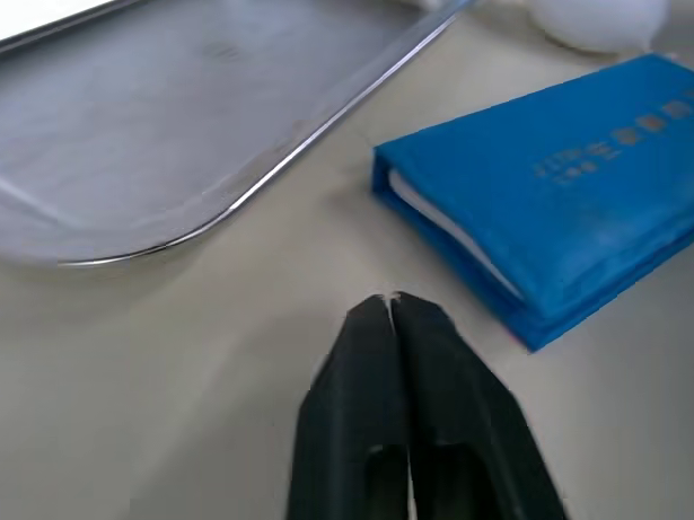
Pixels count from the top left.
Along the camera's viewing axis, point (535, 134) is 0.154m out.
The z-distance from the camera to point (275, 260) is 0.141m.
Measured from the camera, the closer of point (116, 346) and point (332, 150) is point (116, 346).
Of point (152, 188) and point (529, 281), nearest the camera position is point (529, 281).
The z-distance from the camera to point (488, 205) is 0.129m.
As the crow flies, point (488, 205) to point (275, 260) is 0.067m.
